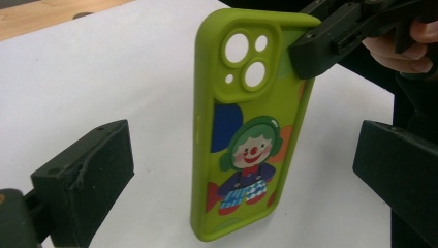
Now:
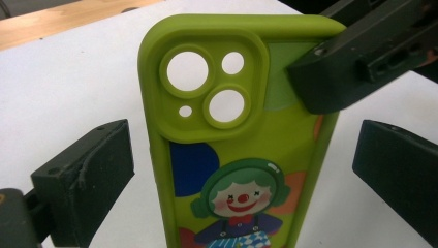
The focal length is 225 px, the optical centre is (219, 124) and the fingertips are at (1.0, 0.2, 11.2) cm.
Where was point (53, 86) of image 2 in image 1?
[9, 97]
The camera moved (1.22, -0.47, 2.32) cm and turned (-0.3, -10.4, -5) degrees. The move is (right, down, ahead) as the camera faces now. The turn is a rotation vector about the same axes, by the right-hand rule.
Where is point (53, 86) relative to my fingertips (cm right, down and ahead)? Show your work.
In image 1: (9, 97)
Lens distortion: small
Without the rotation = (9, 97) rotated by (0.3, 10.4, 5) degrees = (77, 85)
Parallax in x = 77 − 53 = 24 px
Pixels from centre = 77 − 219 = -142 px
Depth = (focal length × move right − pixels from centre × move ahead) ÷ parallax = (225 × 1.22 − (-142) × 2.32) ÷ 24 = (274.5 − (-329.44)) ÷ 24 = 603.94 ÷ 24 = 25.2 cm
Right of the camera ≈ -18.8 cm
Down from the camera ≈ -4.3 cm
From the fingertips = (right, down, depth) − fingertips = (-18.8, -4.3, 25.2) − (1.0, 0.2, 11.2) = (-19.8, -4.5, 14.0) cm
Would closing now pinch that exact spot? no
